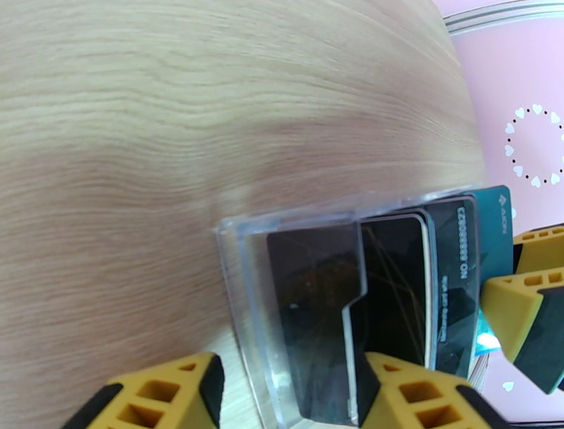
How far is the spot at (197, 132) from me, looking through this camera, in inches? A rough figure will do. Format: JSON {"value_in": 4}
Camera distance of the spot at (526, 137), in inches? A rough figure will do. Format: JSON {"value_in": 17}
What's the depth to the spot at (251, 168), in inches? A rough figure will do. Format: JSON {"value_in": 4}
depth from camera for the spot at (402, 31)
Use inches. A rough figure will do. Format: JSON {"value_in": 9}
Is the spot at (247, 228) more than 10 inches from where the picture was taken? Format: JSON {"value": false}
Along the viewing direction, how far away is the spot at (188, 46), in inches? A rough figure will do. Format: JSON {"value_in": 4}
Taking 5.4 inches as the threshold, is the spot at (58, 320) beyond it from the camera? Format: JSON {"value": false}
